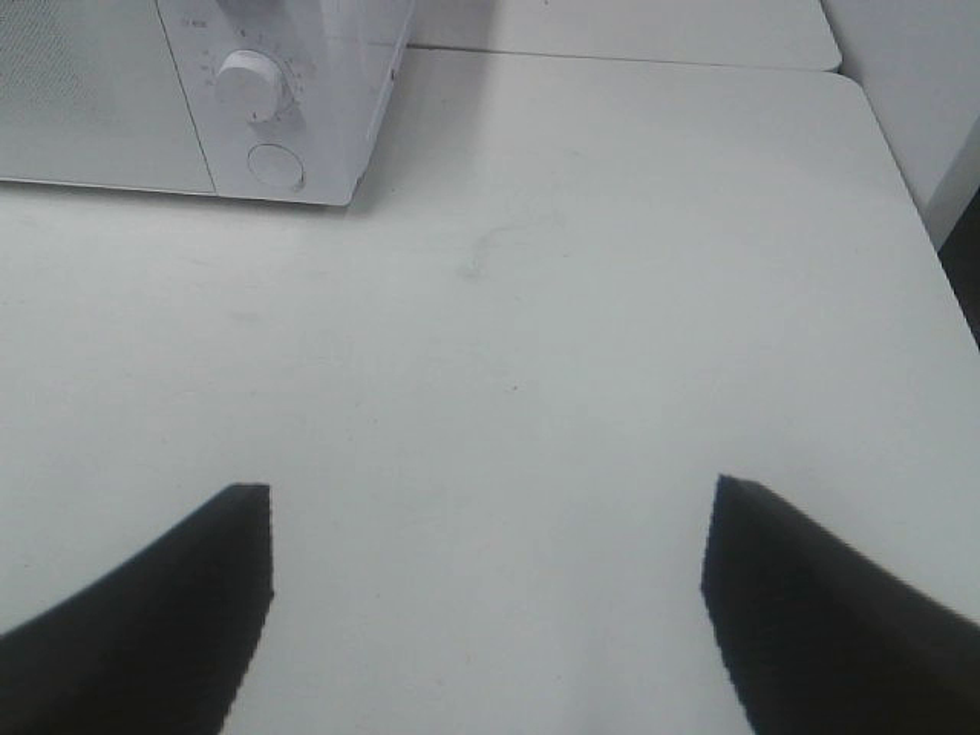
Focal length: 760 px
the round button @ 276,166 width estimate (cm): 3.6
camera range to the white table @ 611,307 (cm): 49.1
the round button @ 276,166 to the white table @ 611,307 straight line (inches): 9.3
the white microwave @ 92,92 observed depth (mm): 474
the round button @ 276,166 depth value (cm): 50.1
